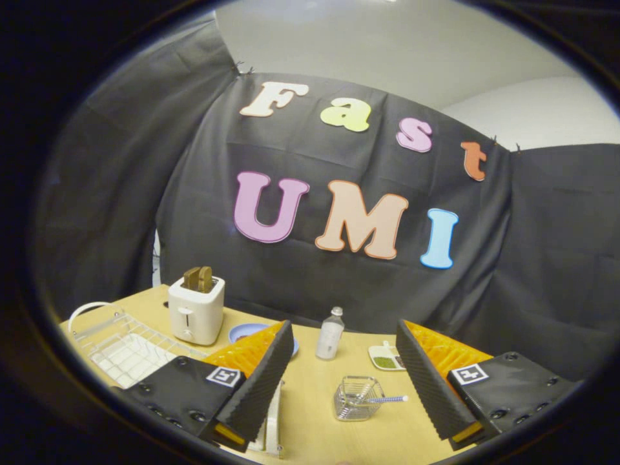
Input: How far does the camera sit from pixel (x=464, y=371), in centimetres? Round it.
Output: Approximately 5 cm.
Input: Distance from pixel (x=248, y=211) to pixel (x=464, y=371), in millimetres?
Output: Approximately 934 mm.
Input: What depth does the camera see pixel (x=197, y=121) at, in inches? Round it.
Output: Approximately 36 in.
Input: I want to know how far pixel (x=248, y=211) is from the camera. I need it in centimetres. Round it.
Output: Approximately 91 cm.
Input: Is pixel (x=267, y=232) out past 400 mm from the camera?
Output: Yes.
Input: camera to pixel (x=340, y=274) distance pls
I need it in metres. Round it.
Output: Approximately 0.87 m.
